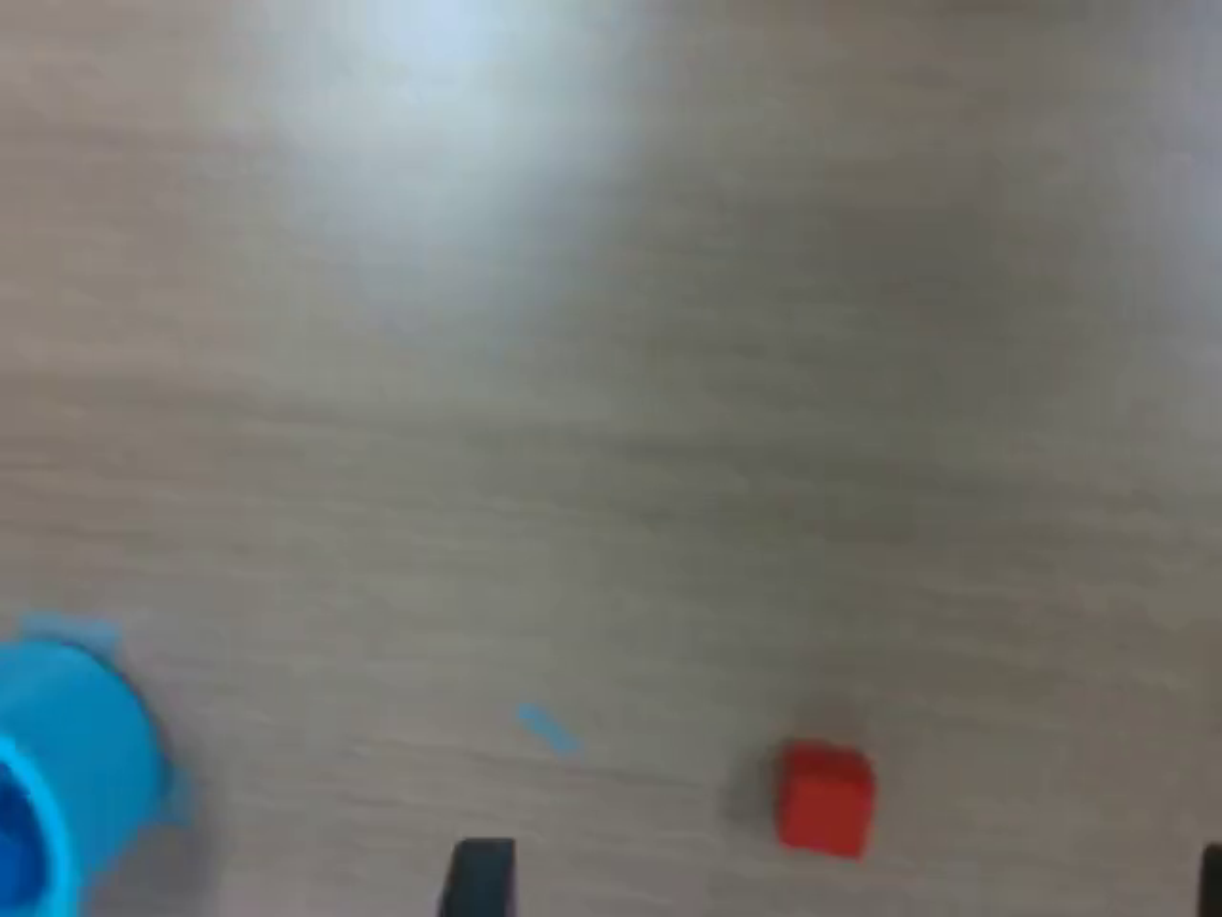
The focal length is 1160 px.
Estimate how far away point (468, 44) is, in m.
0.35
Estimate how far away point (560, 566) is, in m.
0.37
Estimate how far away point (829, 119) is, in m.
0.35
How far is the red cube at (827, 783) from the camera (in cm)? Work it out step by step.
Physical span ≈ 3.3 cm
Endpoints: (816, 850), (834, 745)
Apparent span = √((834 - 816)² + (850 - 745)²) = 107 px
Depth = focal length · physical span / apparent span = 1160 · 3.3 / 107 = 35.8 cm
